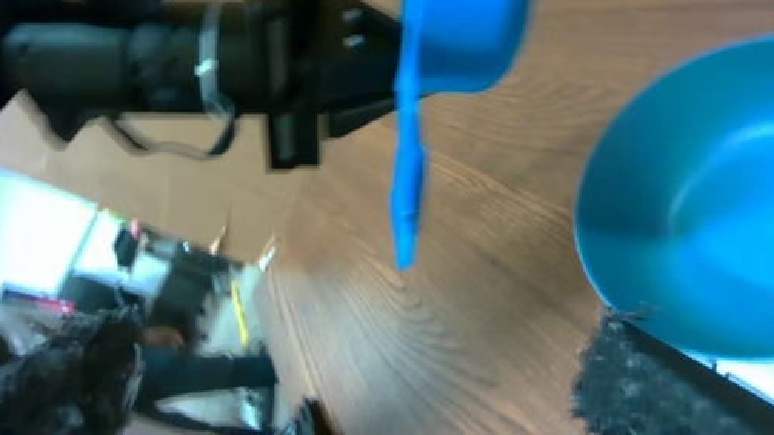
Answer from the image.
approach-axis distance from the jaw tips to the blue bowl seen at [719, 217]	188 mm
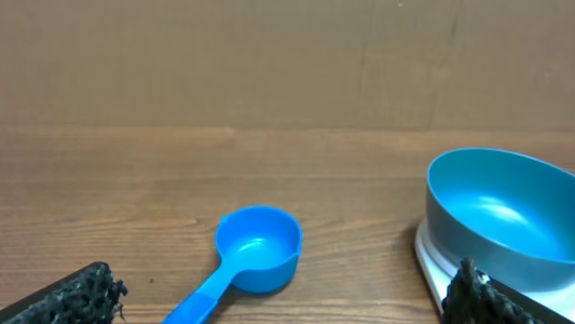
approach-axis distance from the jaw tips to the blue bowl seen at [520, 217]	250 mm
